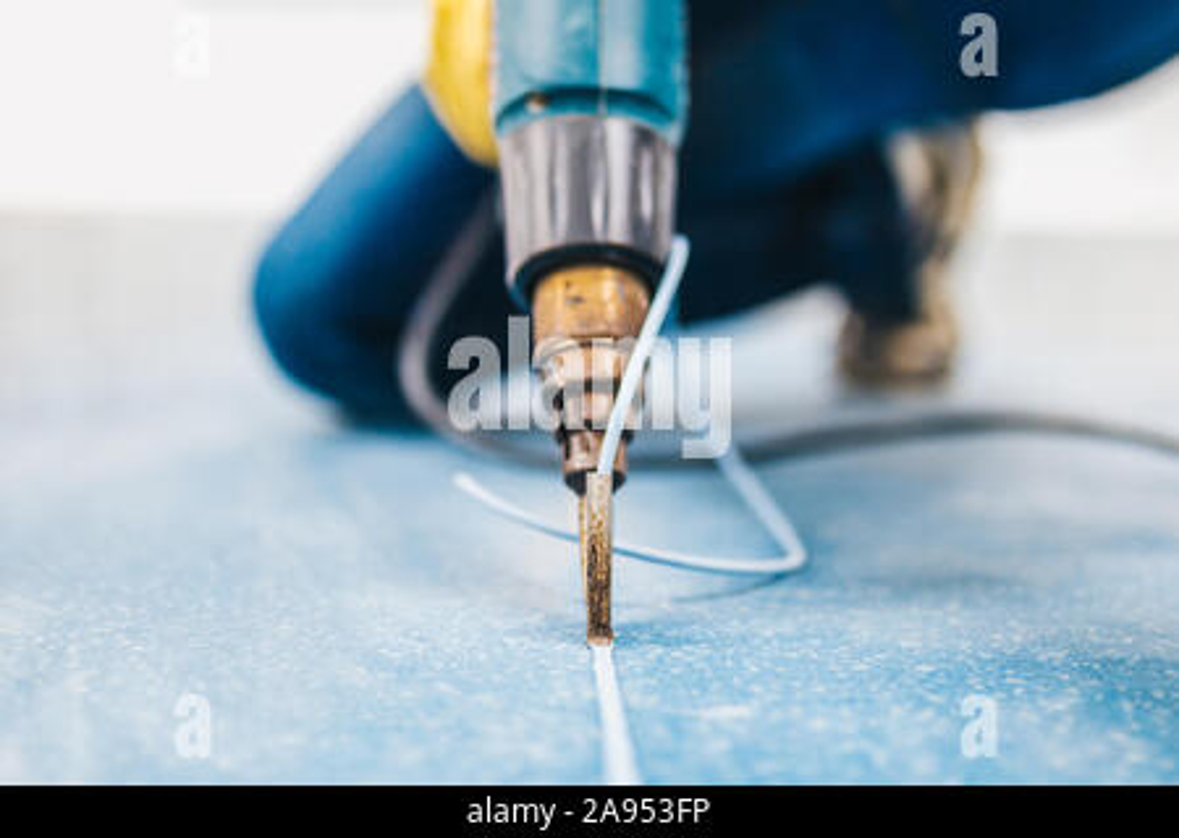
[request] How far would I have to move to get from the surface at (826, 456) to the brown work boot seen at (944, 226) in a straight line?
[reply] 31.1 centimetres.
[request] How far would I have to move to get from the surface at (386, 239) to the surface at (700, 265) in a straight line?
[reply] 23.8 centimetres.
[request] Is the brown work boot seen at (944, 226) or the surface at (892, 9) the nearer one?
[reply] The surface at (892, 9).
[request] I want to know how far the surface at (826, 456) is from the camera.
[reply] 100.0 centimetres.
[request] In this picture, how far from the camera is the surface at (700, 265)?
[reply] 112.8 centimetres.
